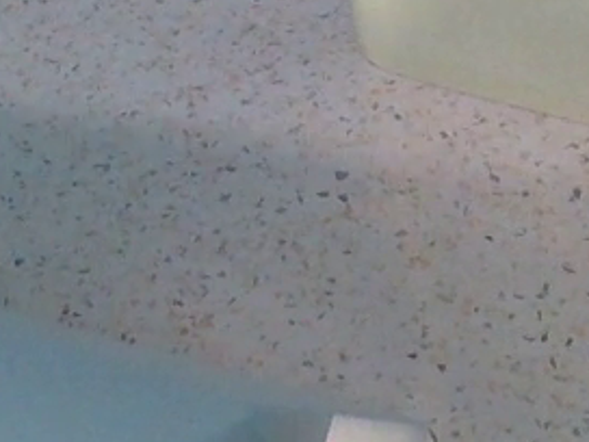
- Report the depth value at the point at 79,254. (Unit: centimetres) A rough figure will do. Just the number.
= 28
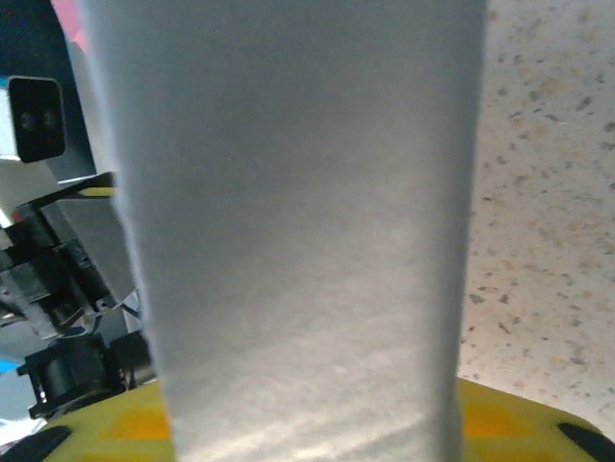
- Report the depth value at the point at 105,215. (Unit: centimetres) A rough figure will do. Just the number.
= 19
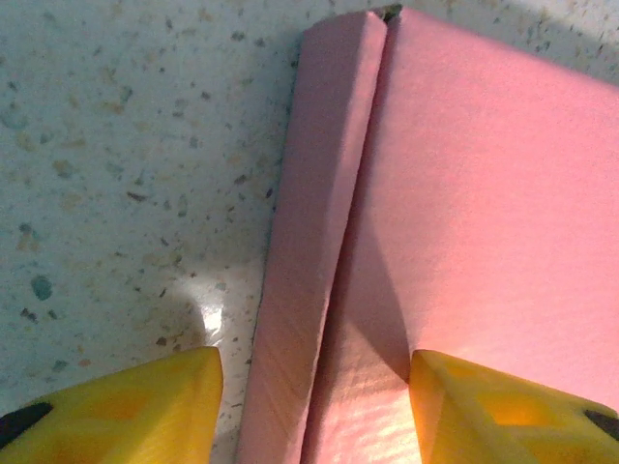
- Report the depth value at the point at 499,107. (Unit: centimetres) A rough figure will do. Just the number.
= 8
